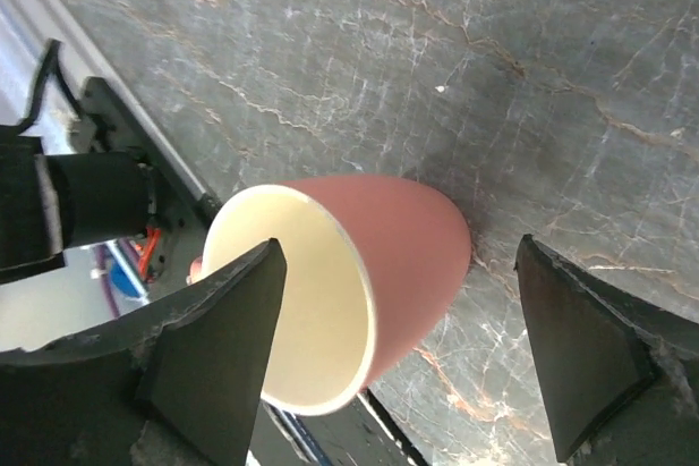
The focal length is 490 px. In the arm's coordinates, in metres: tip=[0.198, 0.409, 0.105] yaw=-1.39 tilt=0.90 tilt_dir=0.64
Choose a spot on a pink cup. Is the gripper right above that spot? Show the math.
Pink cup: pixel (373, 234)
Going straight down, the gripper lands at: (502, 211)
Error right in the picture ≈ -0.014 m
Error up in the picture ≈ 0.003 m
Picture right, in the arm's axes = (cos(yaw), sin(yaw)) = (cos(-1.39), sin(-1.39)) = (0.180, -0.984)
Picture up, in the arm's axes = (-sin(yaw), cos(yaw)) = (0.984, 0.180)
Move = error right * picture right + error up * picture up = -0.014 * (0.180, -0.984) + 0.003 * (0.984, 0.180) = (0.000, 0.014) m
New position = tip + move = (0.198, 0.409) + (0.000, 0.014) = (0.198, 0.423) m
Length of the move = sqrt(0.000^2 + 0.014^2) = 0.014 m
Lined up (within 0.02 m)? 0.014 < 0.02, so yes
